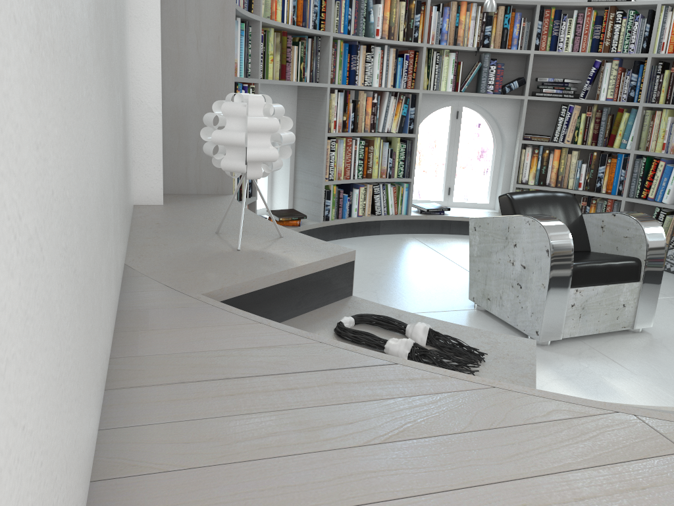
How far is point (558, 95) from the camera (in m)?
5.148
